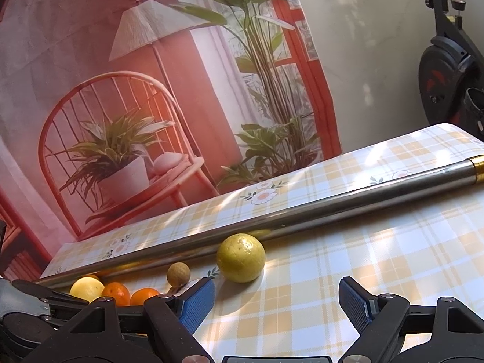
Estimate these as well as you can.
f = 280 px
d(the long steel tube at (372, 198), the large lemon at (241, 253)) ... 139 millimetres
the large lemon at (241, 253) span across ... 47 millimetres
